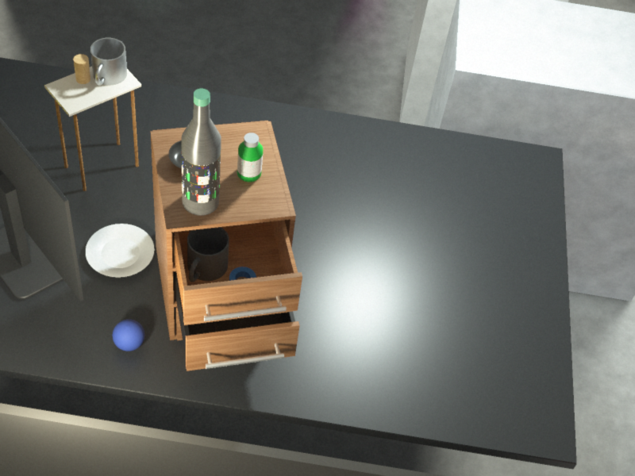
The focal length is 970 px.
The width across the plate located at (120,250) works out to 0.16 m.
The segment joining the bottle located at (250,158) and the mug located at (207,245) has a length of 0.22 m.
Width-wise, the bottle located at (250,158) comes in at 0.05 m.
